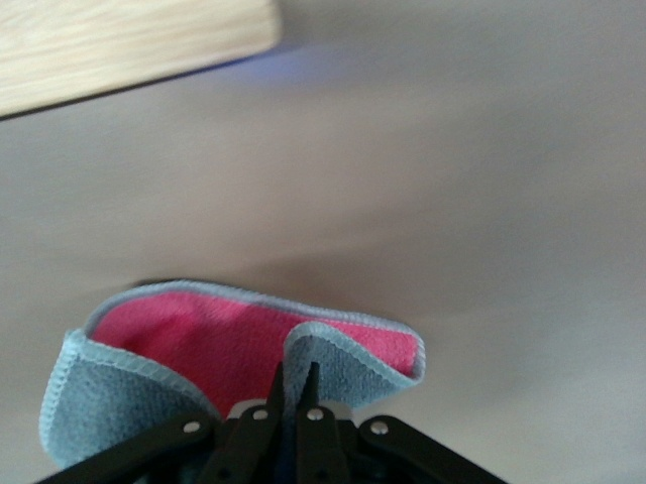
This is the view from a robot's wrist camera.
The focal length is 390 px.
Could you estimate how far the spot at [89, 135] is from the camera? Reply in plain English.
It's 13.9 cm away.
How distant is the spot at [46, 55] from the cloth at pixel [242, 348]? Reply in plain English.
I'd say 12.2 cm.
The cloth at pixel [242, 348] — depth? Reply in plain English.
I'd say 16.5 cm.
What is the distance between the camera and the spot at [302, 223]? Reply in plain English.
About 16.6 cm.
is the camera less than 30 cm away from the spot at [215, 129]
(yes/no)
yes
